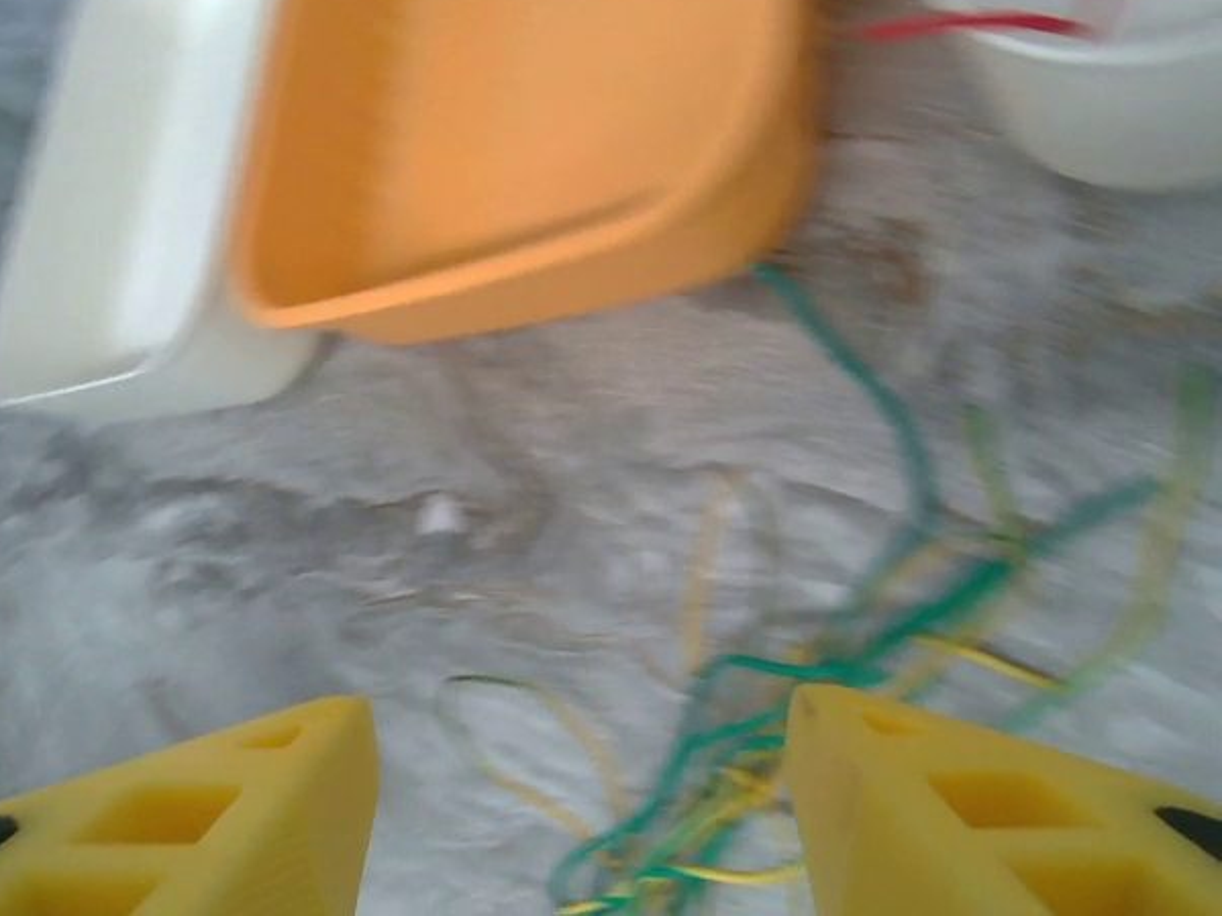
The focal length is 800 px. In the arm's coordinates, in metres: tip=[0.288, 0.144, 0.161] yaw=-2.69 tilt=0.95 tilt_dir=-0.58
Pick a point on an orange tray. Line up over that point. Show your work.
Orange tray: pixel (513, 131)
Going straight down, the gripper lands at: (921, 705)
Offset right in the image ≈ -0.135 m
Offset up in the image ≈ 0.246 m
Image right, in the arm's axes = (cos(yaw), sin(yaw)) = (cos(-2.69), sin(-2.69)) = (-0.900, -0.436)
Image up, in the arm's axes = (-sin(yaw), cos(yaw)) = (0.436, -0.900)
Move = offset right × image right + offset up × image up = -0.135 × (-0.900, -0.436) + 0.246 × (0.436, -0.900) = (0.229, -0.163) m
New position = tip + move = (0.288, 0.144) + (0.229, -0.163) = (0.517, -0.019) m
Distance to move = √(0.229² + (-0.163)²) = 0.281 m
Lined up already (within 0.02 m)? 0.281 ≥ 0.02, so no
